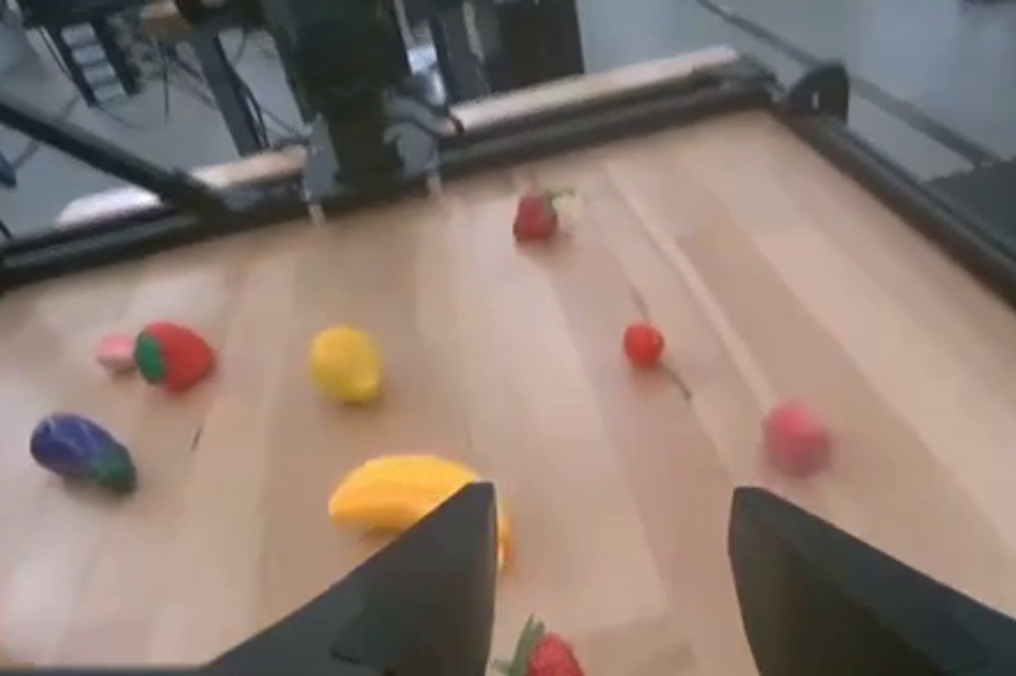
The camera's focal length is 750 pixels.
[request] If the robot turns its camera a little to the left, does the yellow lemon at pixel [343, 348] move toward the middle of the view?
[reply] yes
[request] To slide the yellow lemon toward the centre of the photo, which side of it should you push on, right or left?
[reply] left
